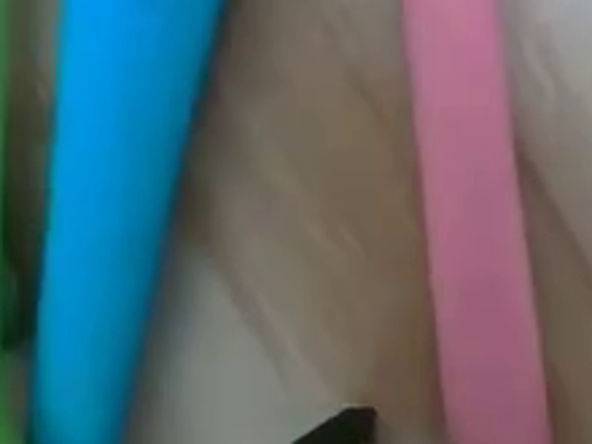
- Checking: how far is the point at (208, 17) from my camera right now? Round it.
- 9 centimetres
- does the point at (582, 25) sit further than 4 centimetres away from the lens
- Yes
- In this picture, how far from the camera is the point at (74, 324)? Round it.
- 10 centimetres
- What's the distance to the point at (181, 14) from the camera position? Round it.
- 9 centimetres
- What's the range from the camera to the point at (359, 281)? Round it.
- 10 centimetres
